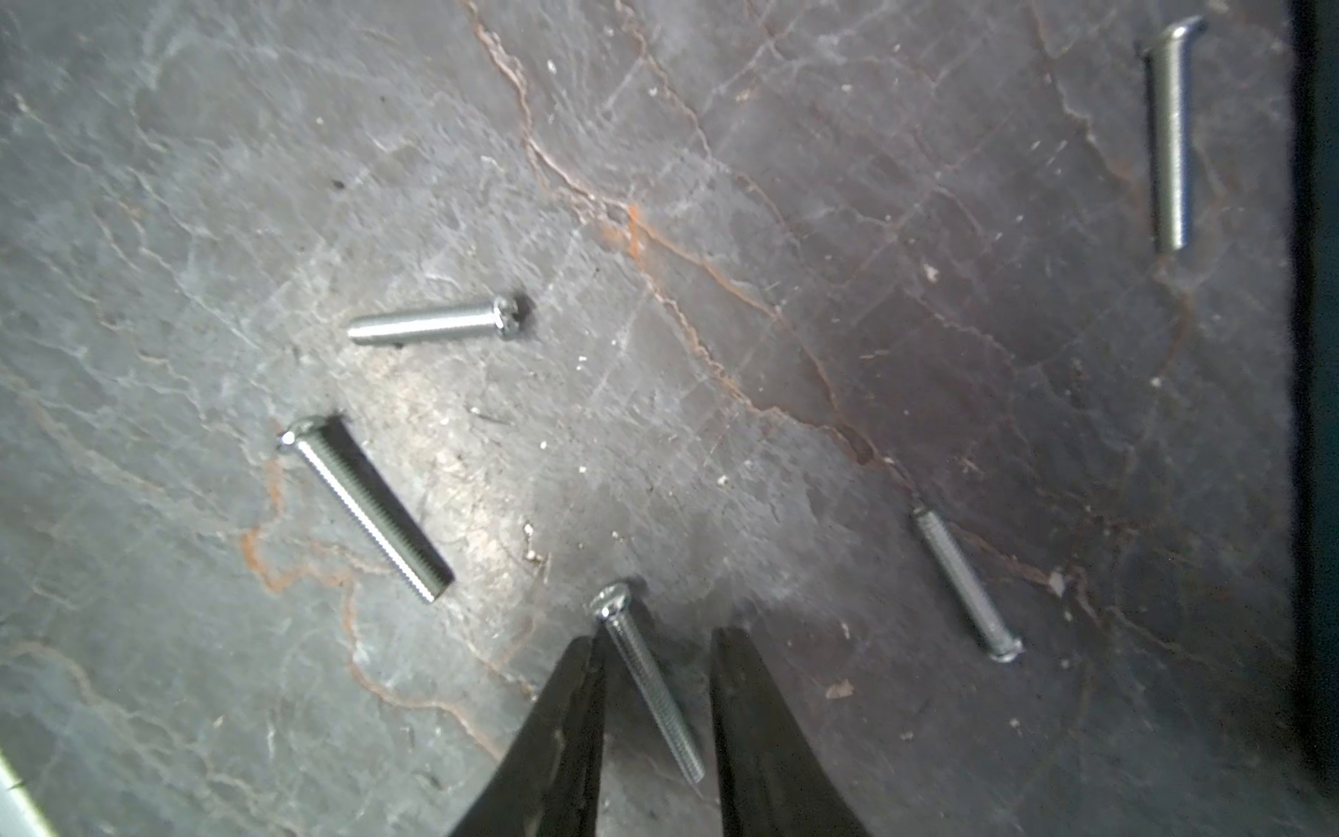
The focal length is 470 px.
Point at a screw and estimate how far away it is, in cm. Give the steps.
Location: (611, 605)
Opposite edges: (605, 588), (700, 779)
Size in the image = √((700 - 605)² + (779 - 588)²) = 213 px
Actual size ≈ 4.7 cm
Depth = focal length · actual size / size in the image = 470 · 4.7 / 213 = 10.4 cm
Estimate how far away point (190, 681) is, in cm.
10.1
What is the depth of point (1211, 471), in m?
0.110
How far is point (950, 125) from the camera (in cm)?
10.4
